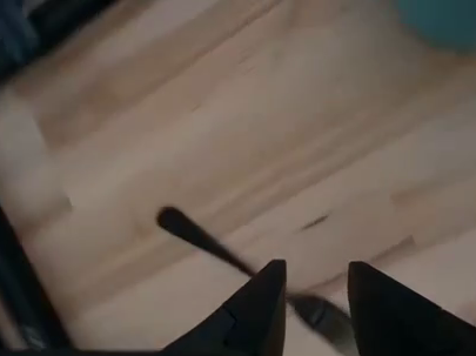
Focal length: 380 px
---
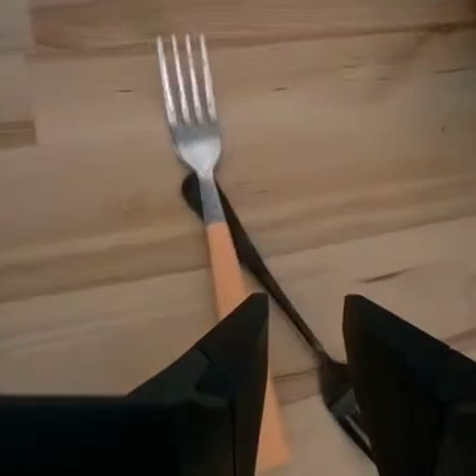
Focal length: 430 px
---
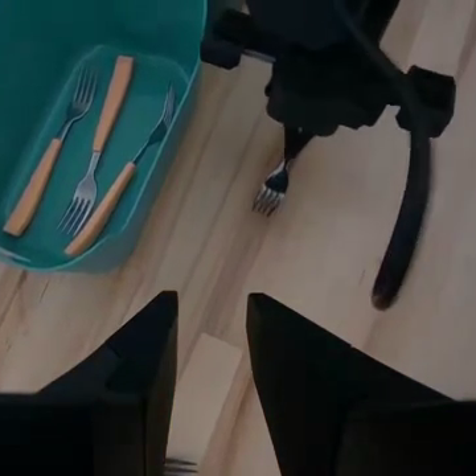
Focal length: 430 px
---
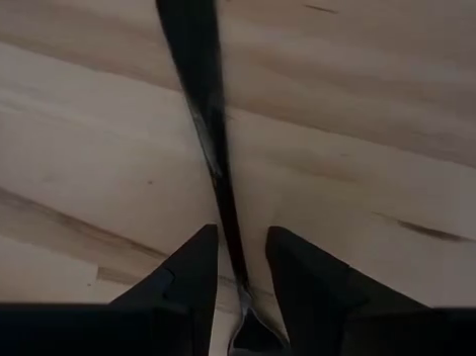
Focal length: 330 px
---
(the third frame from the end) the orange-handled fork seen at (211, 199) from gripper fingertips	4.5 inches
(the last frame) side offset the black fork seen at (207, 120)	Left 0.5 inches
